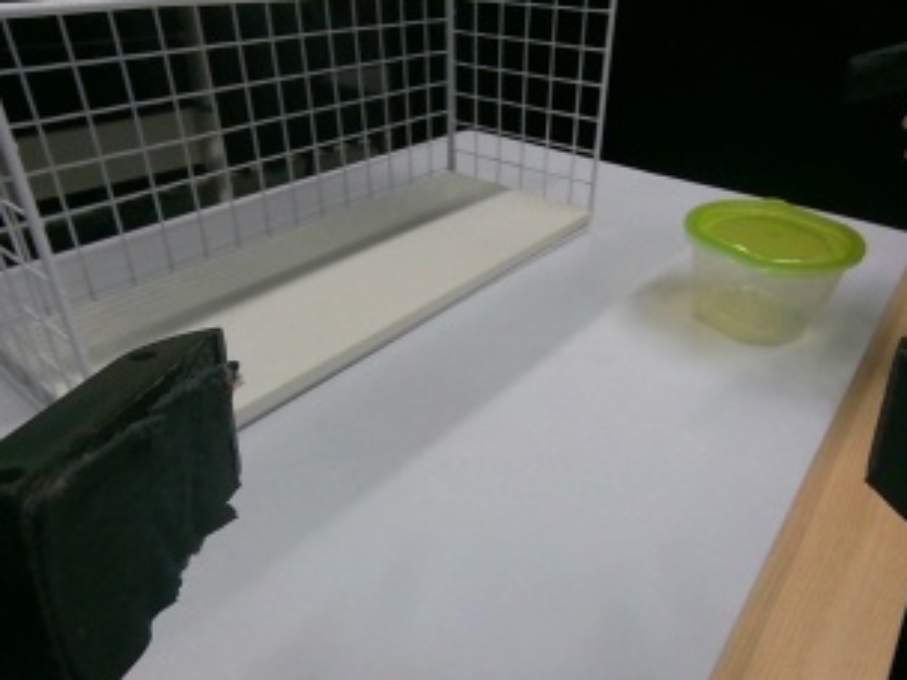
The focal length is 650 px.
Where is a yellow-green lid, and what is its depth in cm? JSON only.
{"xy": [774, 234], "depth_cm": 40.2}
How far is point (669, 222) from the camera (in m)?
0.570
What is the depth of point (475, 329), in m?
0.405
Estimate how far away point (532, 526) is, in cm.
27.4
